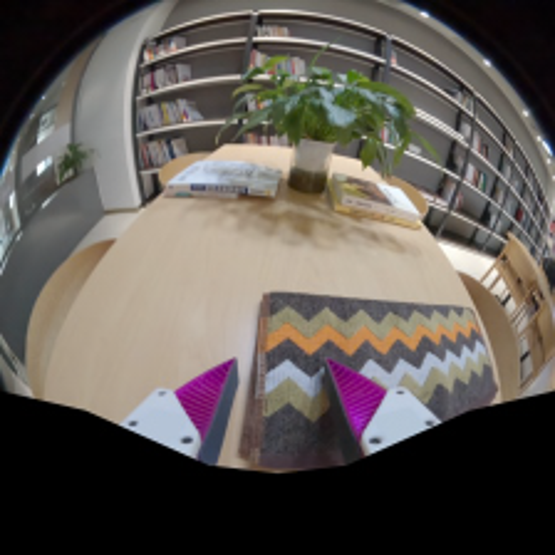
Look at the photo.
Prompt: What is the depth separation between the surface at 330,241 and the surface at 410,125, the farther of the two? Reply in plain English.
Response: Compared with the surface at 330,241, the surface at 410,125 is farther from the lens by 100.4 centimetres.

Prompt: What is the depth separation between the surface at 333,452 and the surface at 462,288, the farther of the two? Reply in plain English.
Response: Compared with the surface at 333,452, the surface at 462,288 is farther from the lens by 18.0 centimetres.

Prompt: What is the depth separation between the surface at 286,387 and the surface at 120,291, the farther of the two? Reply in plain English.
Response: Compared with the surface at 286,387, the surface at 120,291 is farther from the lens by 7.2 centimetres.

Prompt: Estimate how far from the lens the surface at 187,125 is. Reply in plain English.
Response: In this image, the depth of the surface at 187,125 is roughly 135.6 centimetres.

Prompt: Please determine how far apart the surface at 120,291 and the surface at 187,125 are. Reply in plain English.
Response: Taking depth into account, the surface at 120,291 and the surface at 187,125 are 179.0 centimetres apart.

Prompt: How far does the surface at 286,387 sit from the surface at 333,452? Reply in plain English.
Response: From the surface at 333,452 to the surface at 286,387 it is 7.4 centimetres.

